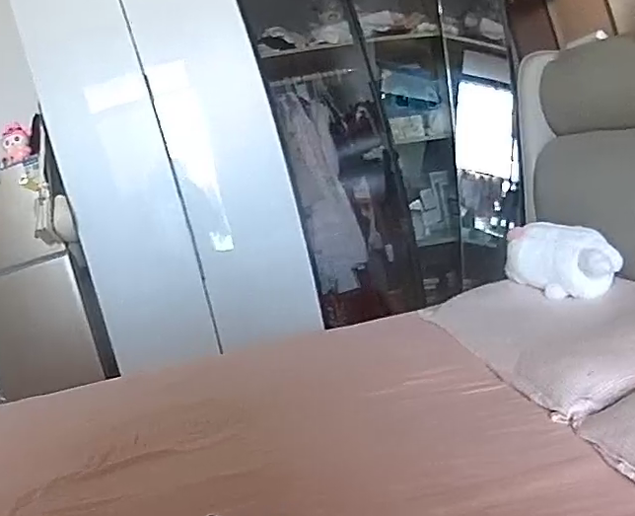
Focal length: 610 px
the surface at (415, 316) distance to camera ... 1.50 m
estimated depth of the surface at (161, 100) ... 2.11 m
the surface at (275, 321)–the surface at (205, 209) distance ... 0.47 m
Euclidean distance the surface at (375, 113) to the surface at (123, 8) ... 0.96 m
